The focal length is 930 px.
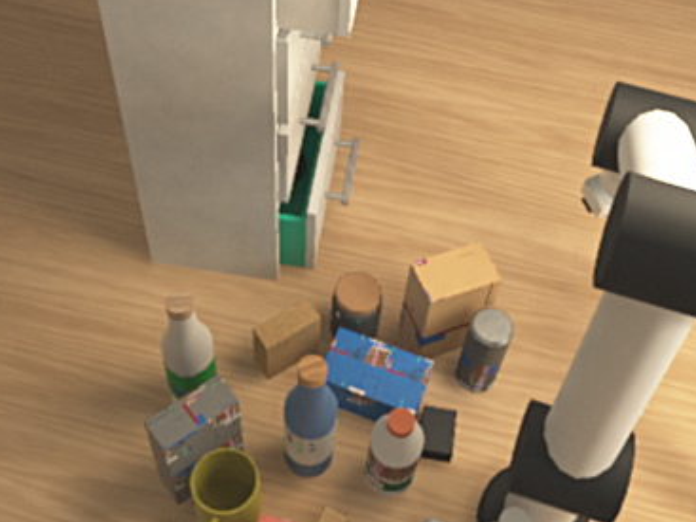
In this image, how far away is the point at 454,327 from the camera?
1.198m

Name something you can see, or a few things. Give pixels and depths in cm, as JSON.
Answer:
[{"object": "bottle", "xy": [186, 346], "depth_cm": 105.5}]

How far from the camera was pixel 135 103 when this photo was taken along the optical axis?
1034 millimetres

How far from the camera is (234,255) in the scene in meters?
1.264

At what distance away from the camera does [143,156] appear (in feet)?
3.649

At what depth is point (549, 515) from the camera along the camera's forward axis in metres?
1.001

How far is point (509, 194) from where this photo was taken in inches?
55.49

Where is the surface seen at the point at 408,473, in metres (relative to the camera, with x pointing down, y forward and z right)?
(0.244, 1.097, 0.070)

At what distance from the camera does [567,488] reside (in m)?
0.928

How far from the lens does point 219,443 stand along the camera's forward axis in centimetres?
107.0
